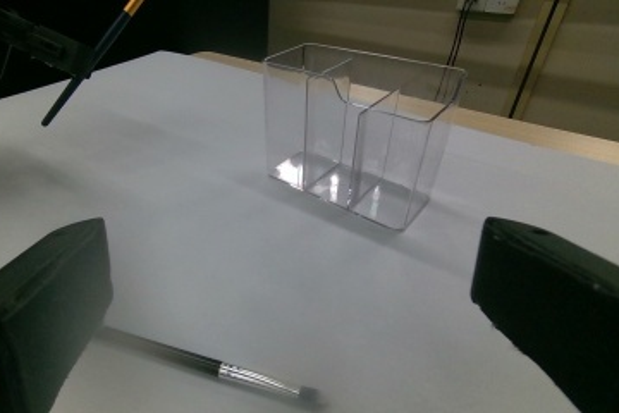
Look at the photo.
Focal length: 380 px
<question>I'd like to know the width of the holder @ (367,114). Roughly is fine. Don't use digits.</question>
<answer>thirteen centimetres</answer>
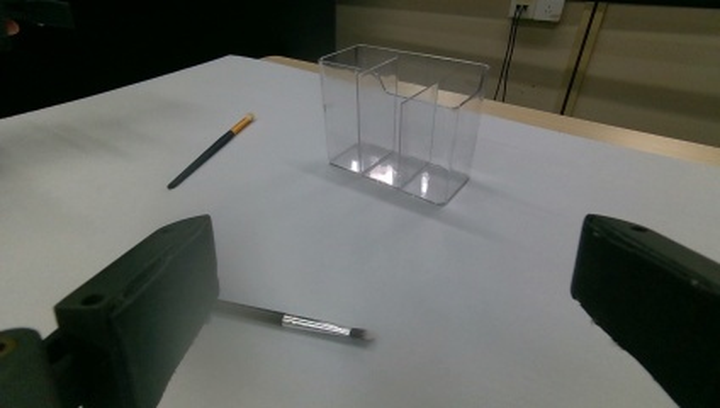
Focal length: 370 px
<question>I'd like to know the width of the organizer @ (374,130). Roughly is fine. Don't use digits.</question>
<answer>thirteen centimetres</answer>
